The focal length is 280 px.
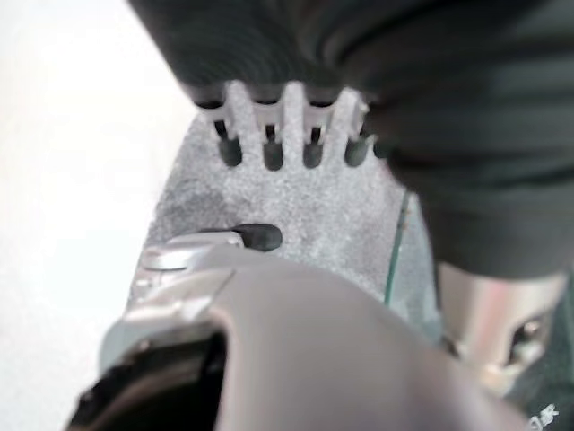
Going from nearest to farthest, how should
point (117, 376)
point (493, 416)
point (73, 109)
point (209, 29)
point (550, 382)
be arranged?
point (209, 29) < point (117, 376) < point (493, 416) < point (550, 382) < point (73, 109)

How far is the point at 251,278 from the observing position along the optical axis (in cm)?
16.9

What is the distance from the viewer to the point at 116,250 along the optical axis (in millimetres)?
624

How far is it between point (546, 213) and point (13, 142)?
86.1cm

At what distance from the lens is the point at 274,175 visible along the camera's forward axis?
655 millimetres

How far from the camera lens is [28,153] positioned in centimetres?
59.2

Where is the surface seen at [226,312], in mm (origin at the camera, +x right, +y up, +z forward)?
(-34, -41, 140)

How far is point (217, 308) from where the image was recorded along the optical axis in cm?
14.5

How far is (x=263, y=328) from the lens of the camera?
123 mm

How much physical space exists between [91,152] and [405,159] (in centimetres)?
73.3

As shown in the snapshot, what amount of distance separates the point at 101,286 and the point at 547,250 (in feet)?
2.462

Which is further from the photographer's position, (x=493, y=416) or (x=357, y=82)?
(x=493, y=416)

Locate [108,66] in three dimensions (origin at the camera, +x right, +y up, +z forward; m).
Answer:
(-0.405, 0.354, 0.605)

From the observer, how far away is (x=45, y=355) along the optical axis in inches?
24.01

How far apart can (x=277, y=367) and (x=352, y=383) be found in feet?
0.089

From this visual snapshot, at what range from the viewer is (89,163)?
0.609m

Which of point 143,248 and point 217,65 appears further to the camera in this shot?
point 143,248

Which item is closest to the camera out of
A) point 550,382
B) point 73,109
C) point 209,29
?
point 209,29

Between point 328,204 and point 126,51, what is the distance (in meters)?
0.562

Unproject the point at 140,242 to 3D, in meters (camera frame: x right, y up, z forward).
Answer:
(-0.349, -0.029, 0.629)

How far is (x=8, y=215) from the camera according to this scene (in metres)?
0.593

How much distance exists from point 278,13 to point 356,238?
2.165 ft
